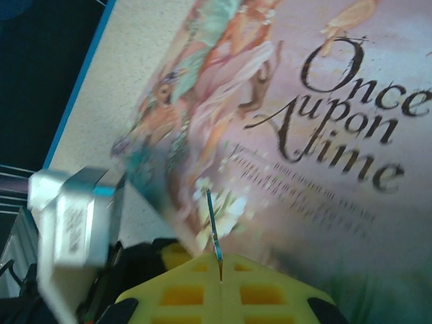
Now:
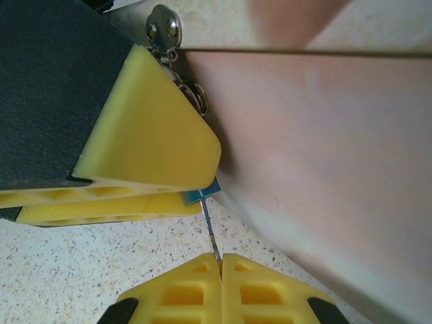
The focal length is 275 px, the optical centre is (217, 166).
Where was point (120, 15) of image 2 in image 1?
moved
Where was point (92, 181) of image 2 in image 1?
out of view
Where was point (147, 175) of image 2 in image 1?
out of view
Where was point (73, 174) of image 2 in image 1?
out of view
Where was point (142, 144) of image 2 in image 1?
out of view
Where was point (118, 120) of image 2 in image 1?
out of view
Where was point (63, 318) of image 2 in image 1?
out of view
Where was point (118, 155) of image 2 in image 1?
out of view
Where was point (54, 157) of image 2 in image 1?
out of view
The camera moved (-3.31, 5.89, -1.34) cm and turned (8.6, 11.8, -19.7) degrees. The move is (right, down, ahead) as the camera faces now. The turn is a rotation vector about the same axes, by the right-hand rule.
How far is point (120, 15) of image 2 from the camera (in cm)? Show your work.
Match in image 1: it moved, so can't triangulate
Estimated depth ≈ 8.6 cm
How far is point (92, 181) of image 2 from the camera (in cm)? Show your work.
Match in image 1: out of view, so can't triangulate
Estimated depth ≈ 5.9 cm
